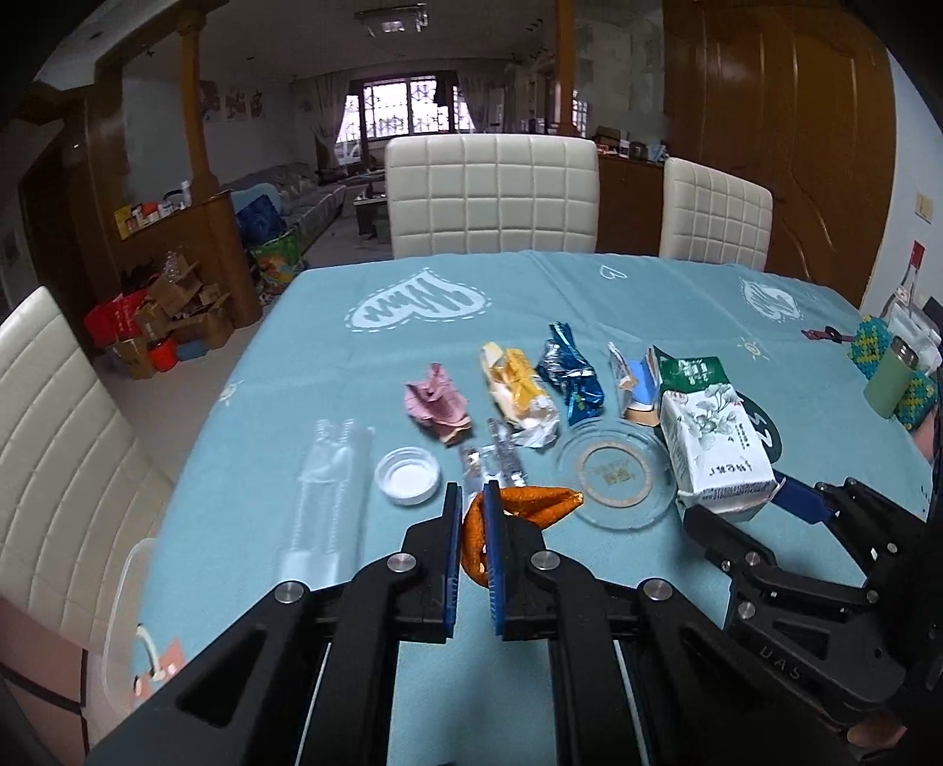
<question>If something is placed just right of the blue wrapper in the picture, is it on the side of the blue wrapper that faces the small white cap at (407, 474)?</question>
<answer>no</answer>
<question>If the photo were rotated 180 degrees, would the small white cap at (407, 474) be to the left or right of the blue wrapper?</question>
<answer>right</answer>
